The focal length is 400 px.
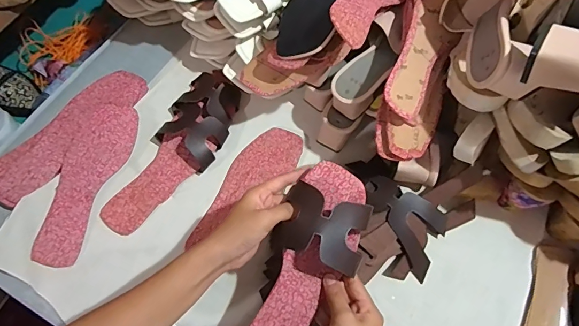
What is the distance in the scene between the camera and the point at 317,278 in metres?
0.446

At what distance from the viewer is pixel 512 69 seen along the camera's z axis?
1.374 ft

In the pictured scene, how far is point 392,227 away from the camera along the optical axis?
571mm

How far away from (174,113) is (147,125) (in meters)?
0.046

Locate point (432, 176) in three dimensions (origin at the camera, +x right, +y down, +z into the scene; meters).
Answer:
(0.207, 0.018, 0.580)

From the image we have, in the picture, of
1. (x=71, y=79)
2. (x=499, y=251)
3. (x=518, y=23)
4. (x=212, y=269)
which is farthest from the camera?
(x=71, y=79)

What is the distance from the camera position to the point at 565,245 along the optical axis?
0.617 meters

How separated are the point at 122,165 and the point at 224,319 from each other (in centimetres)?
26.8

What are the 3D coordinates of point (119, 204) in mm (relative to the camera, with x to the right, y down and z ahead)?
(-247, 59, 571)

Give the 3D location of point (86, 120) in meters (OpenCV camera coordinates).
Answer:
(-0.310, -0.065, 0.594)

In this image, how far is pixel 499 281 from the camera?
0.587m

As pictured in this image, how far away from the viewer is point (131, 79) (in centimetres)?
63.4

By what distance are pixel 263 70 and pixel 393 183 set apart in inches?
10.05

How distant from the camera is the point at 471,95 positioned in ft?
1.582

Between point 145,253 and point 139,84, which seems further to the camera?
point 139,84

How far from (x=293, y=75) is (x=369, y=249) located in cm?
25.8

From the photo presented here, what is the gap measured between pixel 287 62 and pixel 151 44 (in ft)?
1.074

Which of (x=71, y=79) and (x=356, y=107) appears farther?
(x=71, y=79)

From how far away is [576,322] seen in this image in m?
0.568

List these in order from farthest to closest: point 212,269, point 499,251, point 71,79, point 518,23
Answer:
point 71,79 > point 499,251 > point 518,23 > point 212,269

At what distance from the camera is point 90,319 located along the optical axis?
37.3 centimetres

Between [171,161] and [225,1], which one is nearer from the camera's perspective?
[225,1]

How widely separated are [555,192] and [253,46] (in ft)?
1.535
